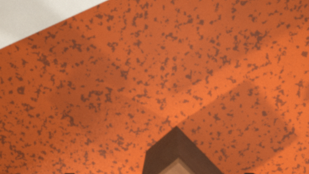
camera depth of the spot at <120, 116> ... 0.16 metres.
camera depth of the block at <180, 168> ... 0.12 metres.
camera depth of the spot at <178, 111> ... 0.16 metres.
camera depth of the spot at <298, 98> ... 0.15 metres.
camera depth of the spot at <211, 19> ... 0.14 metres.
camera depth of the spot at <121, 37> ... 0.15 metres.
